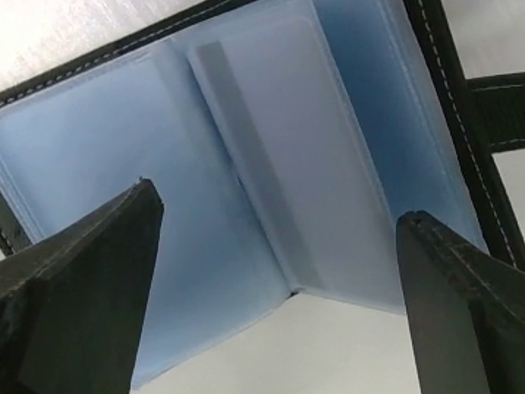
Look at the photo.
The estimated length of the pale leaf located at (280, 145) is 9 cm.
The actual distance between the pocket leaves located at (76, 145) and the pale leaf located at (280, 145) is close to 6 cm.
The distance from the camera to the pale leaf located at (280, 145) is 16 cm.
